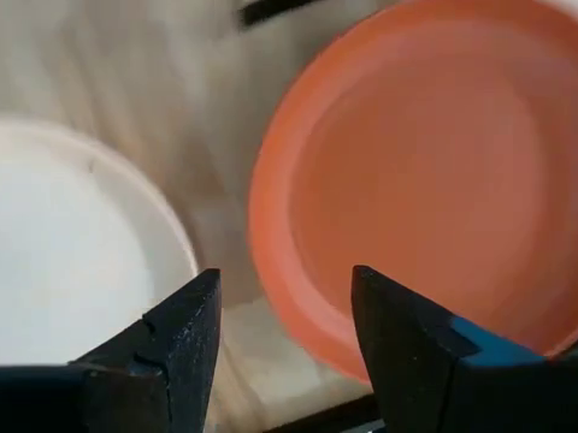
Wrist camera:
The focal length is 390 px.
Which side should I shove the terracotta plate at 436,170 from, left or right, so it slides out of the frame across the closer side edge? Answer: left
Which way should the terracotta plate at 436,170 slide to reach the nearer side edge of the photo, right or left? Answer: right
